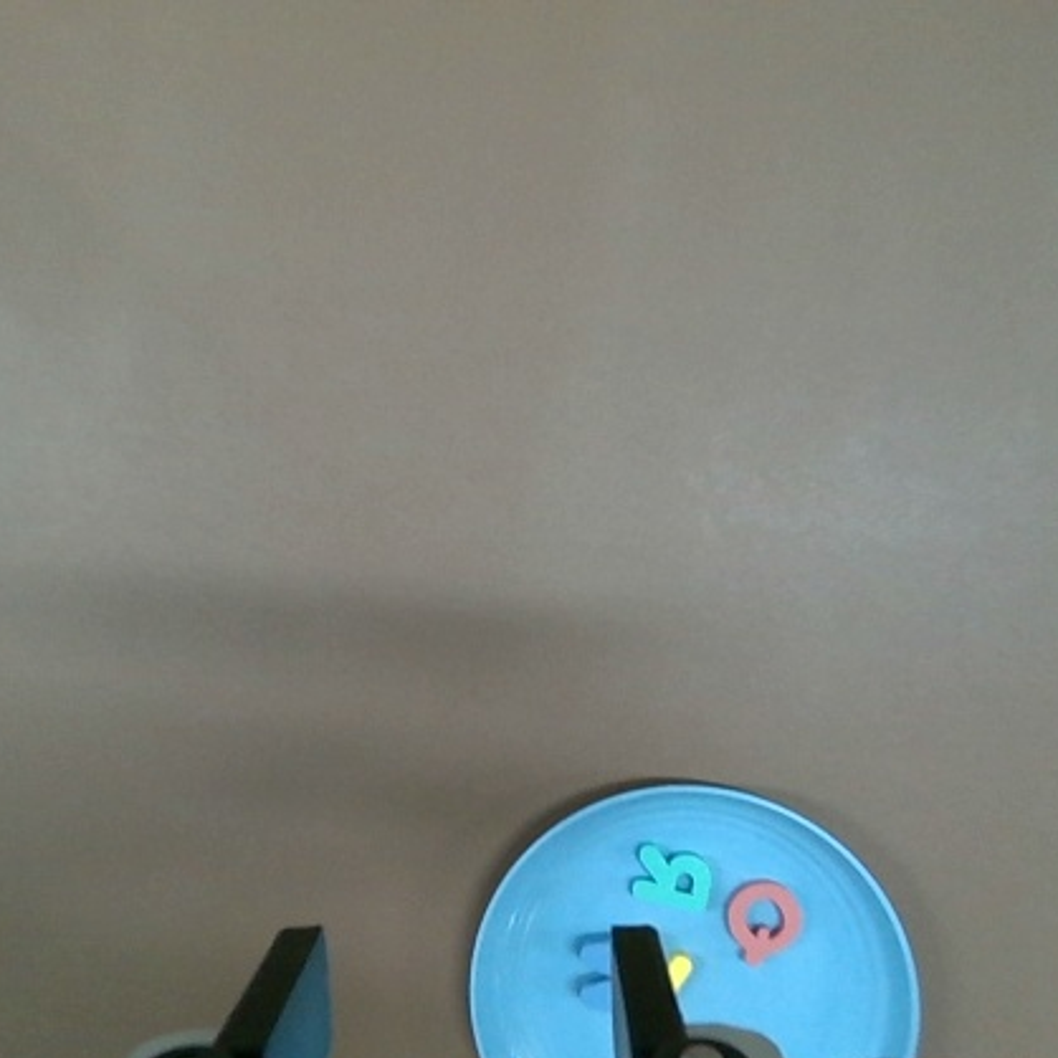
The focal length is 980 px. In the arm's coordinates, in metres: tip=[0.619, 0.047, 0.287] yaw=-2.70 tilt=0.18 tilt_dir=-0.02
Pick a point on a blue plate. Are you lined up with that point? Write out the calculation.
Blue plate: pixel (831, 1013)
Spot straight below the gripper: (603, 714)
Error right in the image ≈ 0.102 m
Error up in the image ≈ -0.136 m
Image right, in the arm's axes = (cos(yaw), sin(yaw)) = (cos(-2.70), sin(-2.70)) = (-0.904, -0.427)
Image up, in the arm's axes = (-sin(yaw), cos(yaw)) = (0.427, -0.904)
Move = error right * image right + error up * image up = 0.102 * (-0.904, -0.427) + (-0.136) * (0.427, -0.904) = (-0.150, 0.079) m
Target = tip + move = (0.619, 0.047) + (-0.150, 0.079) = (0.469, 0.126) m
Length of the move = sqrt((-0.150)^2 + 0.079^2) = 0.170 m
Lined up (within 0.02 m)? 0.170 >= 0.02, so no
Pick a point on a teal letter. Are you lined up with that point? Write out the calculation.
Teal letter: pixel (672, 874)
Spot straight below the gripper: (603, 714)
Error right in the image ≈ 0.030 m
Error up in the image ≈ -0.072 m
Image right, in the arm's axes = (cos(yaw), sin(yaw)) = (cos(-2.70), sin(-2.70)) = (-0.904, -0.427)
Image up, in the arm's axes = (-sin(yaw), cos(yaw)) = (0.427, -0.904)
Move = error right * image right + error up * image up = 0.030 * (-0.904, -0.427) + (-0.072) * (0.427, -0.904) = (-0.058, 0.052) m
Target = tip + move = (0.619, 0.047) + (-0.058, 0.052) = (0.561, 0.099) m
Length of the move = sqrt((-0.058)^2 + 0.052^2) = 0.078 m
Lined up (within 0.02 m)? 0.078 >= 0.02, so no
